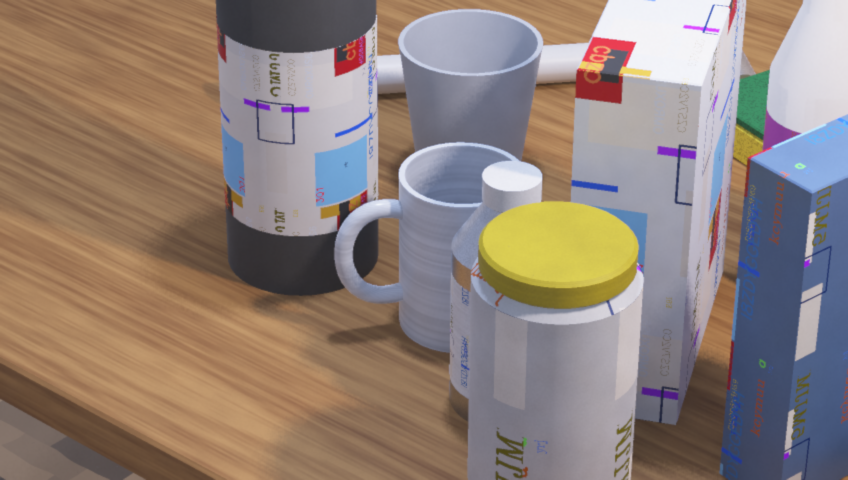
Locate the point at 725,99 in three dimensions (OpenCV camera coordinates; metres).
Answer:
(0.159, -0.074, 1.239)

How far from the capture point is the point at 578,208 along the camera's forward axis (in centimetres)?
113.7

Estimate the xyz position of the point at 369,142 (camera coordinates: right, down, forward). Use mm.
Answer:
(-30, -54, 1313)

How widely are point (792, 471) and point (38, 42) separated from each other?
2.203ft

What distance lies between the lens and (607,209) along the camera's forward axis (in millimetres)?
1176

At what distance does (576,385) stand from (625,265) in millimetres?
62

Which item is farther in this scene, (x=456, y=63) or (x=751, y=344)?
(x=456, y=63)

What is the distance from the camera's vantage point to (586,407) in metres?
1.12

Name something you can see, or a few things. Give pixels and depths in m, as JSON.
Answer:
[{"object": "box", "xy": [663, 166], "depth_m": 1.155}, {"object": "cup", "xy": [470, 96], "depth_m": 1.370}]

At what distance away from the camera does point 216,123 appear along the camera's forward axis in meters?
1.51

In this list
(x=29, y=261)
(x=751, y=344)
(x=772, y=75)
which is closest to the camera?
(x=751, y=344)

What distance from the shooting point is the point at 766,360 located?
1.14 meters

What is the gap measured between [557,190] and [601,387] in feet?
1.11

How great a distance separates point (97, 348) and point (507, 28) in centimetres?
32.6

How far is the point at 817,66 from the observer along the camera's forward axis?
1.25 m

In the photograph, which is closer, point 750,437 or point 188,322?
point 750,437

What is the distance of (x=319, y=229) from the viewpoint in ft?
4.32

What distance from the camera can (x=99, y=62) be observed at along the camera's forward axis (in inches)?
62.07
